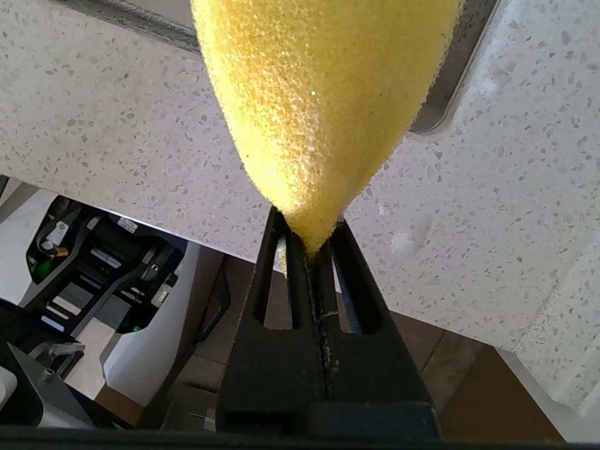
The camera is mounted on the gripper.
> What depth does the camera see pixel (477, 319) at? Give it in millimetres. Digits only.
254
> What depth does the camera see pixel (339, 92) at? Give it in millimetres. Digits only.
88
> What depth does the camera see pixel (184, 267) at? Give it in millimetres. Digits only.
940
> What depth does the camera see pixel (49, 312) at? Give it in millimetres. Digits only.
776
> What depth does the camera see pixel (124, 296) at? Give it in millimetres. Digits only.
1006
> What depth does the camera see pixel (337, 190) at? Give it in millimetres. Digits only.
100
